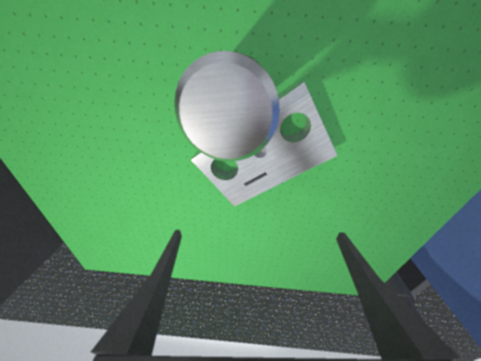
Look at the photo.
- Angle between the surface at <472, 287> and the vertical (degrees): 0 degrees
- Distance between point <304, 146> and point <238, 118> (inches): 5.7 inches
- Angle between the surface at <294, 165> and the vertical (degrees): 90 degrees
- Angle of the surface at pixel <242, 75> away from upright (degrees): 90 degrees
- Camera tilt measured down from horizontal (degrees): 56 degrees
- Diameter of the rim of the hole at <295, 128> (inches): 1.3 inches
